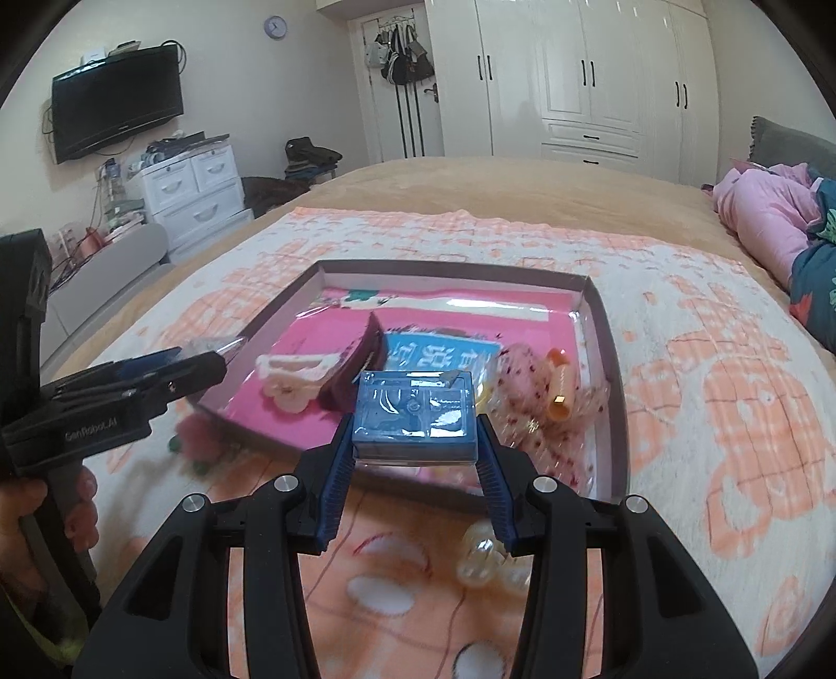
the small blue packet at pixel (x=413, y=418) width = 0.040 m
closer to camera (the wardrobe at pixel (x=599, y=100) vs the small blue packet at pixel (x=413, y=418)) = the small blue packet
